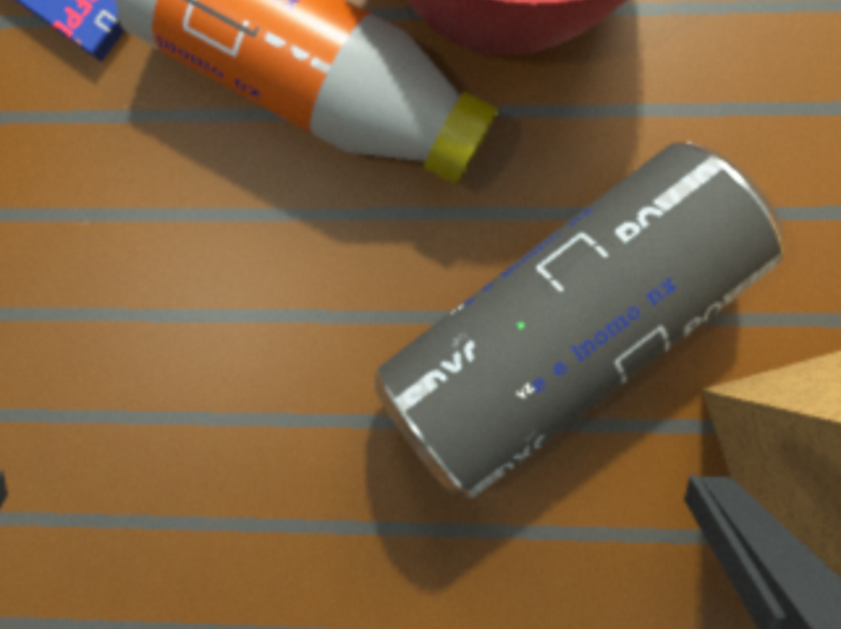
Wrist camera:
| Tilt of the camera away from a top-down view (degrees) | 1° |
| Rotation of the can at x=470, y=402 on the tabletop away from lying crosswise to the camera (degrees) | 38° |
